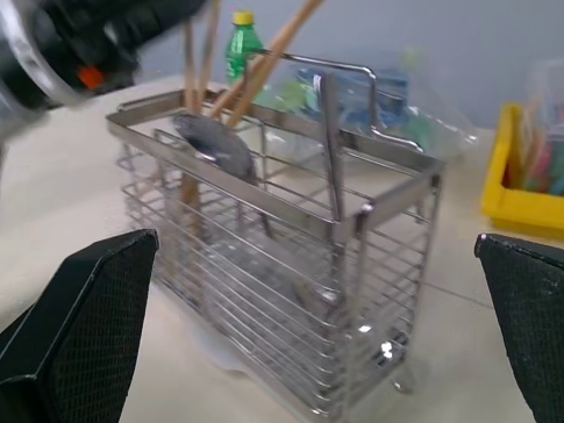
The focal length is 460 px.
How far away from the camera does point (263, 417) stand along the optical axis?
25.7 cm

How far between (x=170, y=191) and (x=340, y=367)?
5.38 inches

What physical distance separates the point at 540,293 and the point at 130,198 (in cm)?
26.2

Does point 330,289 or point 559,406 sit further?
point 330,289

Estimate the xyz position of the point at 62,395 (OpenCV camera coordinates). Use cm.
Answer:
(-2.9, 2.4, 5.8)

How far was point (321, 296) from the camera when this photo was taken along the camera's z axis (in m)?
0.213

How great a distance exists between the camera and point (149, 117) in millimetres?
302

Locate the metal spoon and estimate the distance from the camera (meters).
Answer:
[213,141], 0.223 meters

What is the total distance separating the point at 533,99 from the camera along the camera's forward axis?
0.451 m

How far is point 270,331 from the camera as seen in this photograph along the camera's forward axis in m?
0.247

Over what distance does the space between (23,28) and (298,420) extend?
0.252 metres

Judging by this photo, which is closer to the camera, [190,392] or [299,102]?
[190,392]

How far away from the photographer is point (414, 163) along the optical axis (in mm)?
226

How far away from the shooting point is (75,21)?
0.728ft

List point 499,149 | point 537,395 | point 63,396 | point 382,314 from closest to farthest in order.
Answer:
point 63,396, point 537,395, point 382,314, point 499,149

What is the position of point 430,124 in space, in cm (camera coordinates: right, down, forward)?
(18.4, -10.8, 58.8)

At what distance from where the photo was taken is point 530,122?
449mm

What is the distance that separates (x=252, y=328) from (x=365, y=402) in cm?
7.8
